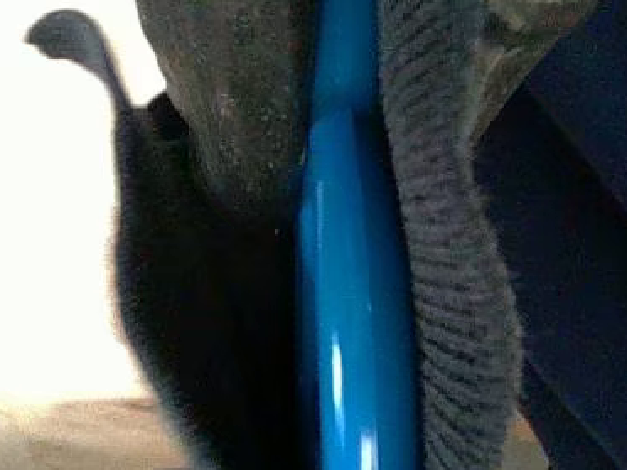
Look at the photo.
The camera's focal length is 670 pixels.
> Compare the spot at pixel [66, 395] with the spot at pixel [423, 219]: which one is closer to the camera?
The spot at pixel [423, 219]
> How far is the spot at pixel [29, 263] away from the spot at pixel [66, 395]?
23.9 cm
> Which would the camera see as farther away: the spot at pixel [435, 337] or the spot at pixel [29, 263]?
The spot at pixel [29, 263]
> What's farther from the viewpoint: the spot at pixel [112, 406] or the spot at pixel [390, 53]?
The spot at pixel [112, 406]
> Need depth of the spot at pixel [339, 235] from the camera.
6.9 cm
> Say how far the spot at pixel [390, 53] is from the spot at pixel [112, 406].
106.2 cm
